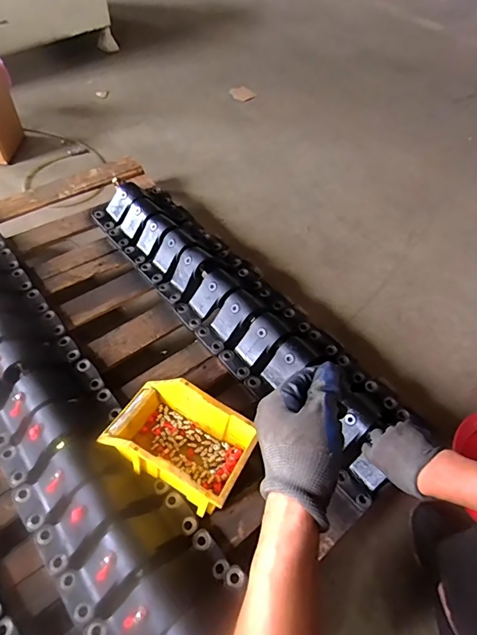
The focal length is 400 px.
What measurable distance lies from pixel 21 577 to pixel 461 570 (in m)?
0.724

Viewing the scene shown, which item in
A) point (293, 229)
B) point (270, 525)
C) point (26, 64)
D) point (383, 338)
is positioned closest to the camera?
point (270, 525)

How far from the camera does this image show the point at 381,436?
2.151 feet

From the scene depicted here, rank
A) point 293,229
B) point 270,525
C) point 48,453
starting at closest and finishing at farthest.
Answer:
point 270,525, point 48,453, point 293,229

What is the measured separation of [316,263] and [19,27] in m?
1.598

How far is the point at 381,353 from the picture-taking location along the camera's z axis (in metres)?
1.093

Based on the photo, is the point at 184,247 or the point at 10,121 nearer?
the point at 184,247

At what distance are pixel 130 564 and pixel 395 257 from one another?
43.23 inches

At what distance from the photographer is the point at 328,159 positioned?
1668 mm

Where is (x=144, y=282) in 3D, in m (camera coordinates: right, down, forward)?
(-0.235, -0.088, 1.005)

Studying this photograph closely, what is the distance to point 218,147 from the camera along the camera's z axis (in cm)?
166.9

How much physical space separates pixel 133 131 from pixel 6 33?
70.2 cm

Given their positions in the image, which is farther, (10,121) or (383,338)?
(10,121)

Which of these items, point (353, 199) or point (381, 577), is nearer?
point (381, 577)

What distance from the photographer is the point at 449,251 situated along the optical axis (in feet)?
4.240

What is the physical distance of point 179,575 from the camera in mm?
611

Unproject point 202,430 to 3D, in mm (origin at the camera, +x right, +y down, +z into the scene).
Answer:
(-70, 221, 786)

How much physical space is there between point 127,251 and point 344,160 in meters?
1.059

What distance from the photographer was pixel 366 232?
1.317m

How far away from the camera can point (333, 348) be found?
0.907 meters

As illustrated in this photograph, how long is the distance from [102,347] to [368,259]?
2.903 feet

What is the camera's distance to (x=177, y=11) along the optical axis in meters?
1.858

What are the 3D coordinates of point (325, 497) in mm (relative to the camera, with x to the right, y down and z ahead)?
(69, 143, 320)
